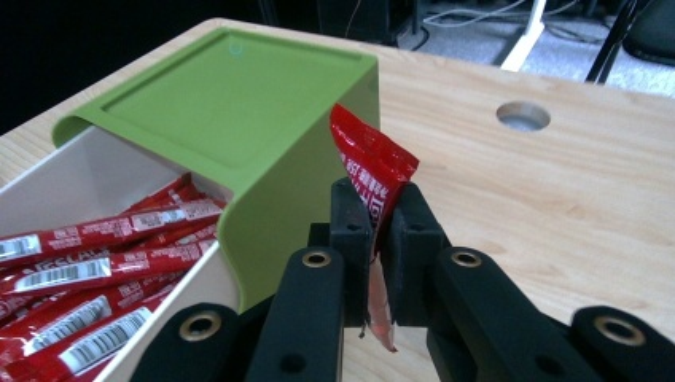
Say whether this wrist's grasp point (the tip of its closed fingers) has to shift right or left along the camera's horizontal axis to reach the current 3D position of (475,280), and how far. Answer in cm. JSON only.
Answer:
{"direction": "right", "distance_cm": 1.7}

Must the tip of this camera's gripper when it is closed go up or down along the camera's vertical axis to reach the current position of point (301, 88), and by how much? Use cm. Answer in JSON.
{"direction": "up", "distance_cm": 6.4}

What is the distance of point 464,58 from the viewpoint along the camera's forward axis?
1576 millimetres

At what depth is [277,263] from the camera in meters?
0.181

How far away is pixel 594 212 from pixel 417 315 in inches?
10.01

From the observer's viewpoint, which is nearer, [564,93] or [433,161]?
[433,161]

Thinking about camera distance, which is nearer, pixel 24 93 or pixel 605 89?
pixel 605 89

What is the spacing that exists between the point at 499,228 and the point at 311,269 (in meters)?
0.234

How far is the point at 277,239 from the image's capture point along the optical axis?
17.2 centimetres

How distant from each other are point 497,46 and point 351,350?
175.5cm

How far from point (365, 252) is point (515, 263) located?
0.207 metres

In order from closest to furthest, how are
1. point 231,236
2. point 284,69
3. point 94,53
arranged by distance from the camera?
1. point 231,236
2. point 284,69
3. point 94,53

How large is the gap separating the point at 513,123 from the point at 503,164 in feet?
0.244

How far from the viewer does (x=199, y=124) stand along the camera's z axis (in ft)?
0.593

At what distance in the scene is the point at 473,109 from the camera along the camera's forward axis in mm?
364

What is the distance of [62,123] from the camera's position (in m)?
0.195

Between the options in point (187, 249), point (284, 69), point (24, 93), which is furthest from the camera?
point (24, 93)

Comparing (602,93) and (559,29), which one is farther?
(559,29)

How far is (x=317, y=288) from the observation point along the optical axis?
64 mm

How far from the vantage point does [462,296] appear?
61 mm

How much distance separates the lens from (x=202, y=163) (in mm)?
155

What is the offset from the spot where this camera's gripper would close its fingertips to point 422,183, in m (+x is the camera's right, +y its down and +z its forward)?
(0.066, -0.012, 0.191)

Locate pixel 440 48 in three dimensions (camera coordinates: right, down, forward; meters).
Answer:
(0.496, -0.683, 1.658)

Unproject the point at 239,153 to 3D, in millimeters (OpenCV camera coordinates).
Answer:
(-45, -17, 160)

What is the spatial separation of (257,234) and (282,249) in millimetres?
27

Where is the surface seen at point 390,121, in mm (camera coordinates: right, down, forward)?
(57, -73, 366)

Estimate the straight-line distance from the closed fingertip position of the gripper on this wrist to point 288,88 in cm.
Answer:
11.1
